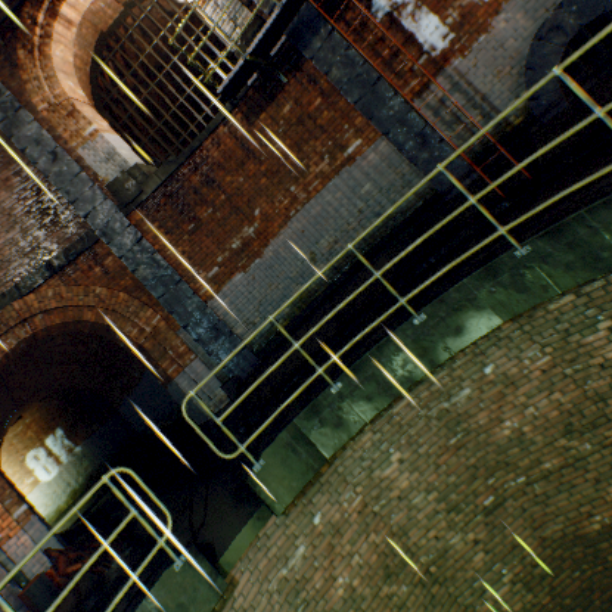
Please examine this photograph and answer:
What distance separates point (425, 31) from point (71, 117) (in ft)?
23.6

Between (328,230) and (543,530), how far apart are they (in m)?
5.88

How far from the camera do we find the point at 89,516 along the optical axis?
16516 millimetres

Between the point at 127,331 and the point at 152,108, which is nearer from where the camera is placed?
the point at 127,331

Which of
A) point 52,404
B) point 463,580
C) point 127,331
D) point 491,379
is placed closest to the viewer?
point 491,379

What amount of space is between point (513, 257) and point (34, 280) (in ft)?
27.2

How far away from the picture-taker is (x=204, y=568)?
5.61 meters

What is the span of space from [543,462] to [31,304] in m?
8.82

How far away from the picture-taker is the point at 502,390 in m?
6.60

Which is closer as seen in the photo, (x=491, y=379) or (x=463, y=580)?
(x=491, y=379)

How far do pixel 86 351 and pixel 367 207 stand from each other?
9.53m

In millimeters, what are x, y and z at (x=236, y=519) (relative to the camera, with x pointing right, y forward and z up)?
(-966, 6421, -2808)

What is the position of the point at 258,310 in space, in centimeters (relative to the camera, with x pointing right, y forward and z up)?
(-104, 985, -5)

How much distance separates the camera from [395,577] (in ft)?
22.5

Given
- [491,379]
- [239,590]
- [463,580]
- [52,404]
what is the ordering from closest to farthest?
[239,590] < [491,379] < [463,580] < [52,404]

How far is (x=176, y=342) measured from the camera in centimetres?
941

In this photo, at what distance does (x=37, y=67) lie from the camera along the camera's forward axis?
911 centimetres

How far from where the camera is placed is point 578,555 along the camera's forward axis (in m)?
7.13

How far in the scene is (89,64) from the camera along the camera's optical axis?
11.7 m

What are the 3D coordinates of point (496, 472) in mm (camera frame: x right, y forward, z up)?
(2529, 7010, -2231)

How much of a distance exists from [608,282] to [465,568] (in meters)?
4.29

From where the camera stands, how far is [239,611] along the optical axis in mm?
5914

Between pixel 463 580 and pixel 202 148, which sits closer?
pixel 463 580
